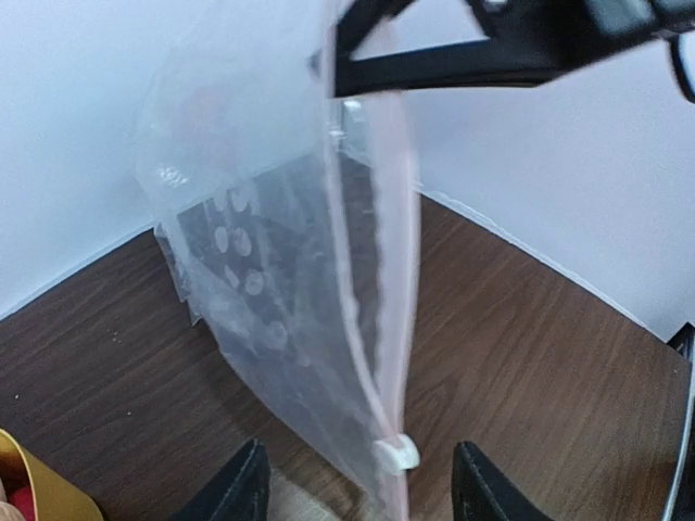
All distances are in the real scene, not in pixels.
Report the point-to-point distance between the spot at pixel <109, 328> and the spot at pixel <474, 467>. Round it. Say it as you would aloud. Forty centimetres.
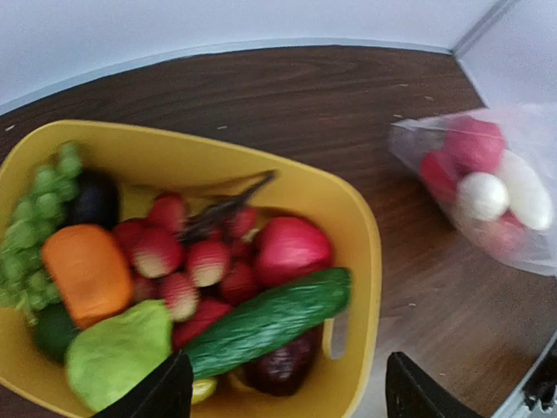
Report the point-to-point distance between the spot at pixel <222, 140> and the spot at pixel <220, 77>. Round it. Say it as you would aloud. Eleven centimetres.
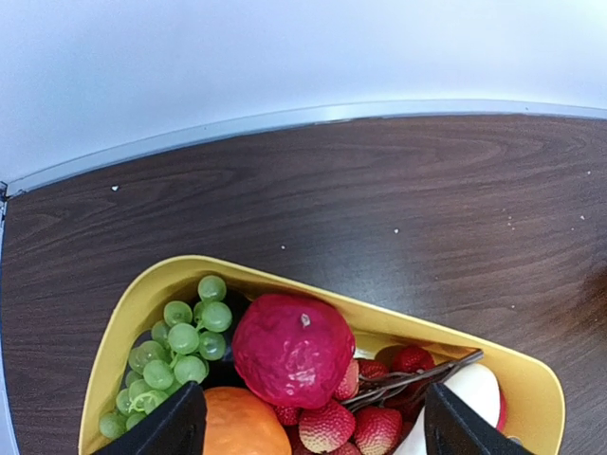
Report the point-to-point distance between the spot at pixel <341, 143> and the spot at pixel <250, 108>. Round it. Say it as you would aloud. Eleven centimetres.
